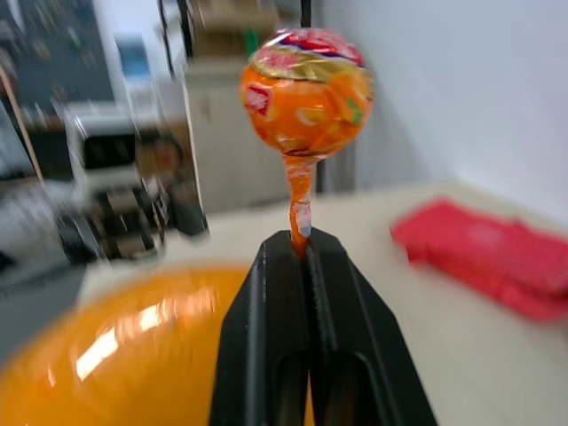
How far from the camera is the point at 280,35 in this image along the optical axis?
0.298ft

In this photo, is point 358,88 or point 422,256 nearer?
point 358,88

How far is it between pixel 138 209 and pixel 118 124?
6.3cm

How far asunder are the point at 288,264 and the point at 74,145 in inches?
8.95

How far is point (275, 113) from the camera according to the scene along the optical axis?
0.273ft

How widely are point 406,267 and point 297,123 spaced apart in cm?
46.4

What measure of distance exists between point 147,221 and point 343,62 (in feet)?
0.713

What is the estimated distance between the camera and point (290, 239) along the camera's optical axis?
87 mm

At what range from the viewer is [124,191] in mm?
256

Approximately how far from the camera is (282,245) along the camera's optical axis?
84mm

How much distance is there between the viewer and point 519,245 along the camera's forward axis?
471mm

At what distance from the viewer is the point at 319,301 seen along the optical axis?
6.5cm

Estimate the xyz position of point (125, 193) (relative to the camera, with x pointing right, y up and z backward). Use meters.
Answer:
(-0.113, 0.014, -0.257)

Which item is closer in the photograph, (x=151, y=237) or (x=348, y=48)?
(x=348, y=48)

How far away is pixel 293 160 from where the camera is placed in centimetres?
8.7

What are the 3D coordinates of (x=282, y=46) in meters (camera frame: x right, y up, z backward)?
(0.001, 0.041, -0.086)

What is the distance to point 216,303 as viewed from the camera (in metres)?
0.181

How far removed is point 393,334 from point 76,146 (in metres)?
0.248

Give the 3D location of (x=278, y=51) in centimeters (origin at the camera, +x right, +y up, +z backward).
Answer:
(0.0, 3.9, -8.5)

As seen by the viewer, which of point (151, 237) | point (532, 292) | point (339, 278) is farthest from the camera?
point (532, 292)

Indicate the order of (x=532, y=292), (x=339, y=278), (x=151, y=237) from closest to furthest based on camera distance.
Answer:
(x=339, y=278)
(x=151, y=237)
(x=532, y=292)

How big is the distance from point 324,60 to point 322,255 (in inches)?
1.80
